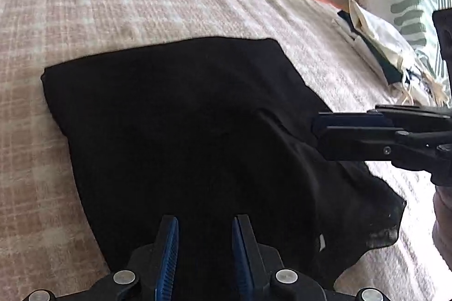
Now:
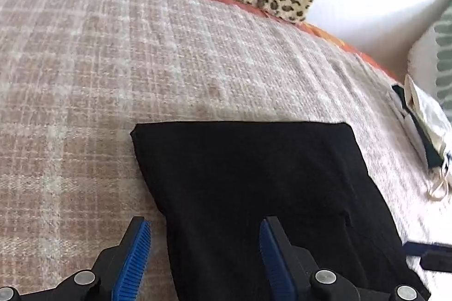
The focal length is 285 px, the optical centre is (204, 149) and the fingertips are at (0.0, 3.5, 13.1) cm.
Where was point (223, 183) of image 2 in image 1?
[126, 101]
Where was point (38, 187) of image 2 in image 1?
out of view
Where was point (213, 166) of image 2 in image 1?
[115, 88]
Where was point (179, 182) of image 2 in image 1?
[80, 106]
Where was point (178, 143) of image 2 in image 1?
[81, 76]
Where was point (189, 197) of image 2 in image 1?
[90, 118]
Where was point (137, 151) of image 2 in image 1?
[46, 91]
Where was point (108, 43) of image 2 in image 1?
[26, 14]
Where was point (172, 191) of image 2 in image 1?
[74, 115]
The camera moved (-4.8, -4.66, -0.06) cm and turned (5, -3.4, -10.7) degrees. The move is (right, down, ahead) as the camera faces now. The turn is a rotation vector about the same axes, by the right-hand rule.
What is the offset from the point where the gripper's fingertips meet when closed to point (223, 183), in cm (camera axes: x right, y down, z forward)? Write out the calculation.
Same point in image 1: (126, 101)
Lens distortion: small
With the camera's turn undone = (126, 101) rotated by (-5, 3.4, 10.7) degrees = (152, 115)
Disparity in x = 152 - 223 = -71 px
Pixels from centre = 152 - 204 = -52 px
Depth = (focal length * move right - pixels from centre * move ahead) / disparity = (285 * (-4.8) - (-52) * (-0.06)) / (-71) = (-1368 - 3.12) / (-71) = -1371.12 / (-71) = 19.3 cm
Right of the camera = (x - centre x) * depth / focal length = (223 - 204) * 19.3 / 285 = 1.3 cm
Down from the camera = (y - centre y) * depth / focal length = (183 - 149) * 19.3 / 285 = 2.3 cm
From the fingertips = (right, down, depth) - fingertips = (1.3, 2.3, 19.3) - (0.0, 3.5, 13.1) = (1.3, -1.2, 6.2) cm
Between the fingers? no
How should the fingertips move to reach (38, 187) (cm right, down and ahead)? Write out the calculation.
Same point in image 1: out of view, so can't triangulate
Estimated depth ~ 14.8 cm
Right of the camera ~ -10.0 cm
Down from the camera ~ 2.2 cm
From the fingertips = (right, down, depth) - fingertips = (-10.0, 2.2, 14.8) - (0.0, 3.5, 13.1) = (-10.0, -1.3, 1.7) cm
Between the fingers? no
